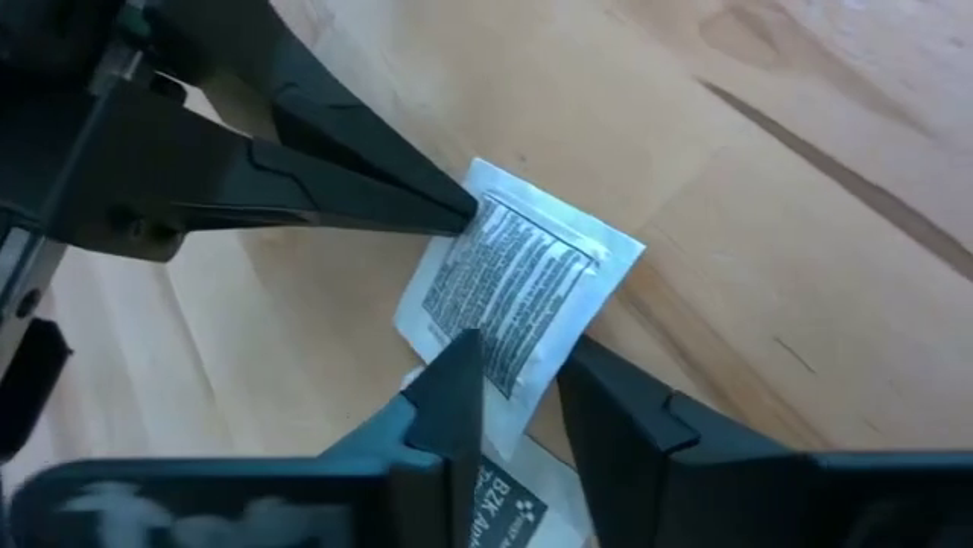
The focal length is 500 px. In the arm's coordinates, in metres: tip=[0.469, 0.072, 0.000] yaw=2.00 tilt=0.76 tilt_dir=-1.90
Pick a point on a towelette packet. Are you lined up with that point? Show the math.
Towelette packet: at (510, 282)
Going straight down, the gripper lands at: (532, 355)
Error right in the picture ≈ -0.006 m
Error up in the picture ≈ 0.017 m
Picture right, in the arm's axes = (cos(yaw), sin(yaw)) = (cos(2.00), sin(2.00)) = (-0.416, 0.909)
Picture up, in the arm's axes = (-sin(yaw), cos(yaw)) = (-0.909, -0.416)
Move = error right × picture right + error up × picture up = -0.006 × (-0.416, 0.909) + 0.017 × (-0.909, -0.416) = (-0.013, -0.013) m
Goal = tip + move = (0.469, 0.072) + (-0.013, -0.013) = (0.456, 0.059) m
Distance to move = √((-0.013)² + (-0.013)²) = 0.018 m
Lined up (within 0.02 m)? 0.018 < 0.02, so yes
